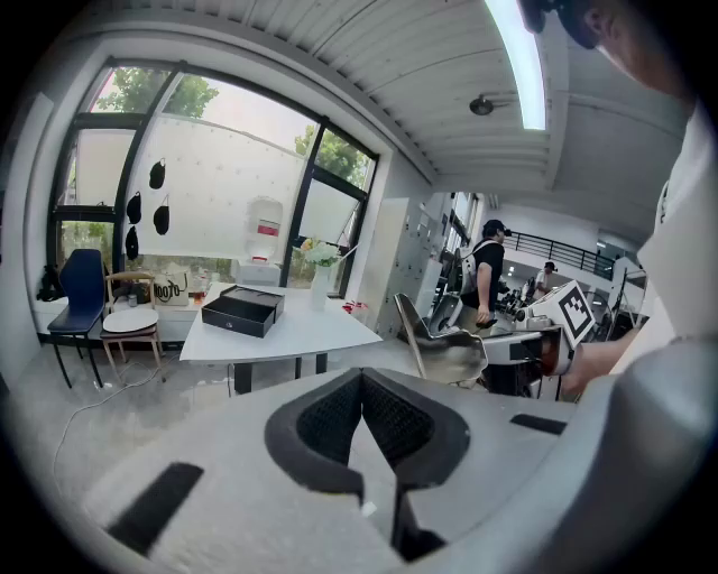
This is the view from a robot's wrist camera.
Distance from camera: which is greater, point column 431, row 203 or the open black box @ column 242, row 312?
point column 431, row 203
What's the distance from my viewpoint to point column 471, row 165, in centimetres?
approx. 203.2 centimetres
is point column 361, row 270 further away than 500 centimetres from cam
no
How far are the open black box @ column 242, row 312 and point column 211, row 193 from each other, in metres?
approx. 1.409 metres
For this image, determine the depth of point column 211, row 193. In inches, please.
approx. 44.8 inches
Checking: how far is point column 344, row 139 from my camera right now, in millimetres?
approx. 1786 millimetres
